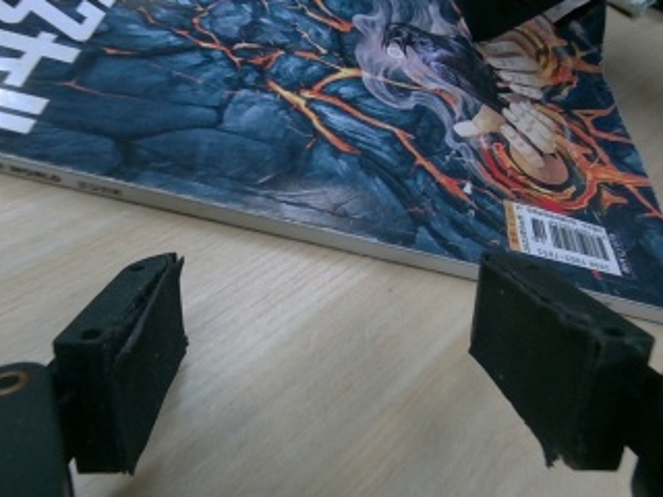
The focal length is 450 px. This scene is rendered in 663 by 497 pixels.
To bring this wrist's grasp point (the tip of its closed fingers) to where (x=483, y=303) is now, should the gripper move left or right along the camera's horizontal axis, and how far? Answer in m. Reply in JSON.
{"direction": "right", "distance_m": 0.030}

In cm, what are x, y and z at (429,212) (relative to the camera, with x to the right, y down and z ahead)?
(3.0, -1.1, 14.2)

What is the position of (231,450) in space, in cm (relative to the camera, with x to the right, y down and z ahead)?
(-2.3, 4.5, 9.9)

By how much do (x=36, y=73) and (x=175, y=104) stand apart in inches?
1.65

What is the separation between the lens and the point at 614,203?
17.2 centimetres

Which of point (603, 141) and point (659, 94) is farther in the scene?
point (659, 94)

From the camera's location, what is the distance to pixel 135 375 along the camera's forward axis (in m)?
0.068

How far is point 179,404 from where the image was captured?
0.328ft

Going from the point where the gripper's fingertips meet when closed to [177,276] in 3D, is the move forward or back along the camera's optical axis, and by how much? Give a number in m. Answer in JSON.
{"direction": "back", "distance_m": 0.027}

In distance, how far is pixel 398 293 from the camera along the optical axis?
13.4 cm

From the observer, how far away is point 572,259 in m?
0.150

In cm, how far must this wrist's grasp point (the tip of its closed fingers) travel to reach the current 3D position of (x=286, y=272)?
1.8

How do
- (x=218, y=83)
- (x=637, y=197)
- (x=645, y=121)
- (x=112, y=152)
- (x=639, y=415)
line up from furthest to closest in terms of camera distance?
1. (x=645, y=121)
2. (x=637, y=197)
3. (x=218, y=83)
4. (x=112, y=152)
5. (x=639, y=415)

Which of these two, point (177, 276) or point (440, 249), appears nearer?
point (177, 276)

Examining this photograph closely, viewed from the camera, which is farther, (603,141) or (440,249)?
(603,141)

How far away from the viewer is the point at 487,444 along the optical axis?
0.386 ft

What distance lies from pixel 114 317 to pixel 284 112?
0.100 meters

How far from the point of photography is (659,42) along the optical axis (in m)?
0.288

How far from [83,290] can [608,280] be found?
155 millimetres

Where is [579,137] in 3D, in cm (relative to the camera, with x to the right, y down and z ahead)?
(10.0, -4.5, 19.0)

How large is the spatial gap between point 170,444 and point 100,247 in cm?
5.4

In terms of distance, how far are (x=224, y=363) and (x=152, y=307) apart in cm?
3.9

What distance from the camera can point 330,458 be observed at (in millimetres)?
104

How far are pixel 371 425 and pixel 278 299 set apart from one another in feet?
0.130

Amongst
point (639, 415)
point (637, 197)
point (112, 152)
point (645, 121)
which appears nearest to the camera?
point (639, 415)

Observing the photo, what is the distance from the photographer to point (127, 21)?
150 millimetres

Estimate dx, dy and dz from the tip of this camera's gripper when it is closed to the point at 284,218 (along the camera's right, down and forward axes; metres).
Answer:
(-0.013, -0.016, 0.012)
